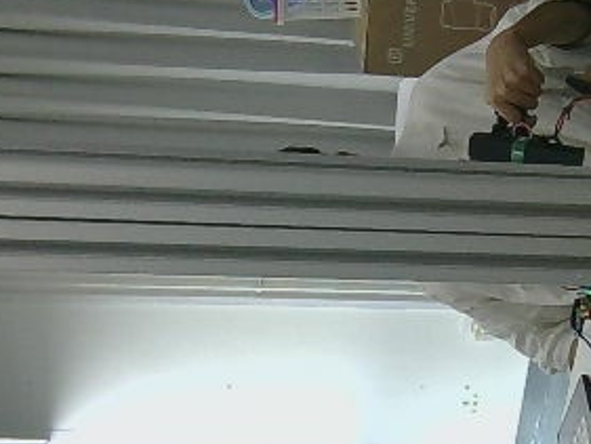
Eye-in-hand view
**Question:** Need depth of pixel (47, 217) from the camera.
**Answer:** Approximately 51.1 cm

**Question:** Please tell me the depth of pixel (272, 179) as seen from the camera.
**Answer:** Approximately 50.7 cm

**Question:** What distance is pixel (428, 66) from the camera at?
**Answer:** Approximately 258.2 cm

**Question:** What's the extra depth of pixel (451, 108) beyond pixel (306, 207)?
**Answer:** Approximately 111.6 cm

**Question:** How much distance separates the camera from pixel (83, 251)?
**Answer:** Approximately 51.7 cm

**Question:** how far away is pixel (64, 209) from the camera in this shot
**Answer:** Approximately 50.7 cm

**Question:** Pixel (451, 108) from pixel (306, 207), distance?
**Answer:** Approximately 115.9 cm

